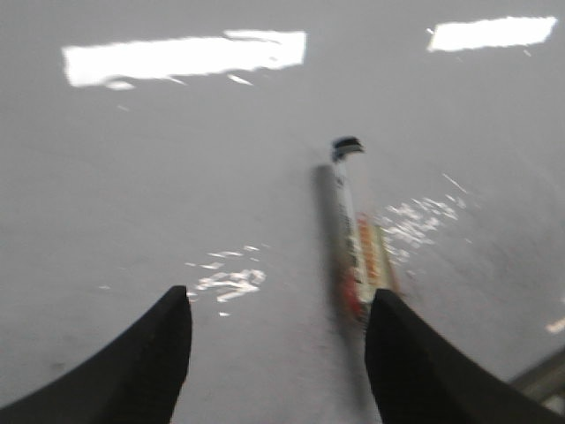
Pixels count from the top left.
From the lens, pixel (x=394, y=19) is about 0.272 meters away.
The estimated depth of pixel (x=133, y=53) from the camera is 0.200 meters.
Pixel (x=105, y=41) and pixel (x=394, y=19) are 0.171 meters apart.
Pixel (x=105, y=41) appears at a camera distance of 0.196 meters.
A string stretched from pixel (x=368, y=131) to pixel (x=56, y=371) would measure 0.187 meters.
